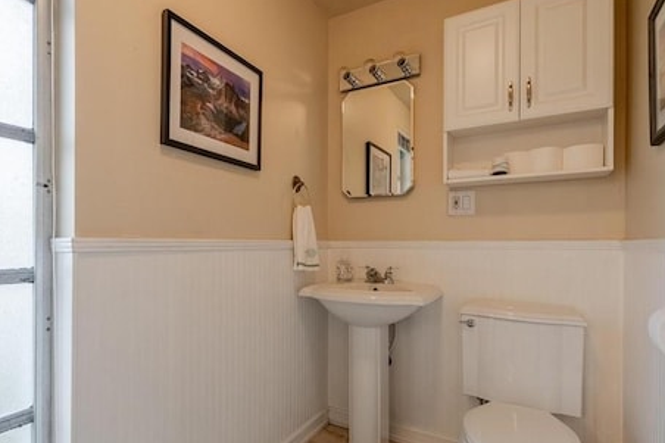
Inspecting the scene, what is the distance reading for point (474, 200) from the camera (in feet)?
6.98

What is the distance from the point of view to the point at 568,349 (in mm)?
1712

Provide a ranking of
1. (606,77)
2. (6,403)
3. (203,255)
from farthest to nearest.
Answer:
1. (606,77)
2. (203,255)
3. (6,403)

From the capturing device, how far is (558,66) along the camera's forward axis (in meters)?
1.87

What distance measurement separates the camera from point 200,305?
4.58ft

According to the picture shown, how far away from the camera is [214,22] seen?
1.56m

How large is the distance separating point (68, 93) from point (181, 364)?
3.12ft

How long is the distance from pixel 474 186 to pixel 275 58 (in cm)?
121

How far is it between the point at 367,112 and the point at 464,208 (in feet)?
2.60

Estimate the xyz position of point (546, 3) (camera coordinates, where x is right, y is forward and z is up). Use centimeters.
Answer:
(92, 189, 95)

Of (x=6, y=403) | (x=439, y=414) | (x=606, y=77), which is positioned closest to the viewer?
(x=6, y=403)

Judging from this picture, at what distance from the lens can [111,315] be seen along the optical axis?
42.3 inches

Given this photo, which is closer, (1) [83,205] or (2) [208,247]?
(1) [83,205]

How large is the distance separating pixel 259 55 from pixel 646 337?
6.25 feet

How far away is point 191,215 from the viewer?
4.62ft

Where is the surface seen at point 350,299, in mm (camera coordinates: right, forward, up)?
(69, 1767, -360)

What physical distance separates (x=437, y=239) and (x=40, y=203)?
6.00ft

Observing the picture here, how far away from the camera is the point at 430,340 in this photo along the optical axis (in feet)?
7.08

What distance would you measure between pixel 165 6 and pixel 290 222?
1111 millimetres

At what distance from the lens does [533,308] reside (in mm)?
1891

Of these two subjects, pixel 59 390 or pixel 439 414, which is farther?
pixel 439 414

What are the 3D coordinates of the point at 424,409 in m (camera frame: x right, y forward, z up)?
(0.48, 2.15, -1.04)
